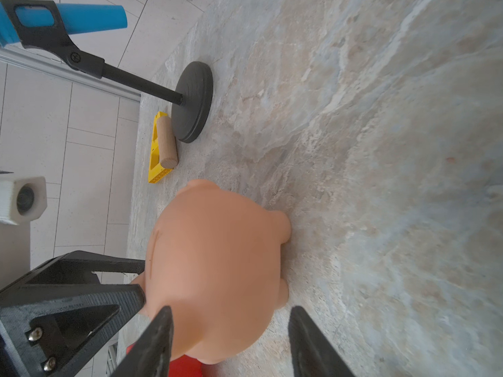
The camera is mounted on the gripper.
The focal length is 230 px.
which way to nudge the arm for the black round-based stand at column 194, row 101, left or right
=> Left.
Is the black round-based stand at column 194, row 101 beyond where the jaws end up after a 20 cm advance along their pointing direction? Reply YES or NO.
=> YES.
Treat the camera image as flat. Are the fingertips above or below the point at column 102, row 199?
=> Below.
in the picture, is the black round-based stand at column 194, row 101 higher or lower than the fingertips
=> Higher.
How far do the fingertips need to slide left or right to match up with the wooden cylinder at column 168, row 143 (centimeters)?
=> Left by 11.2 cm.
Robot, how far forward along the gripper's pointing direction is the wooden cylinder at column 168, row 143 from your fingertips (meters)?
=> 0.323 m.
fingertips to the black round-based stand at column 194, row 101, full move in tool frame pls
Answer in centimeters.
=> Left by 5.7 cm, up by 4.2 cm and forward by 28.8 cm.
